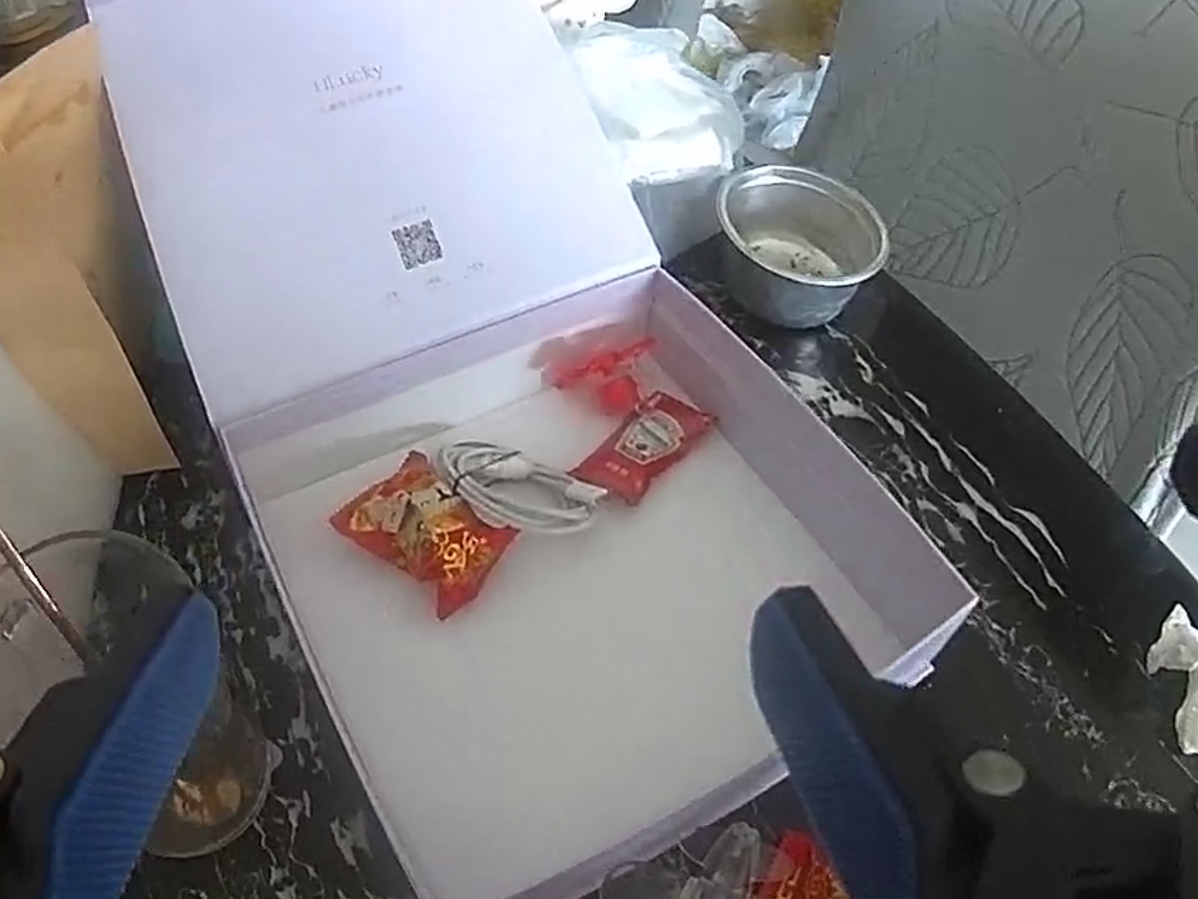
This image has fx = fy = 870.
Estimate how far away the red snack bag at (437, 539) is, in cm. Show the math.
Actual size: about 6.1 cm
Edge pixels: (373, 484), (484, 579)
Size in the image = sqrt((484 - 373)^2 + (579 - 484)^2) = 146 px
Distance = focal length * actual size / size in the image = 870 * 6.1 / 146 = 36.3 cm
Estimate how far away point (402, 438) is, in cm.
40.9
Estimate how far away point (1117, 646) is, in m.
0.31
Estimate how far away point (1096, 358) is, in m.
0.47
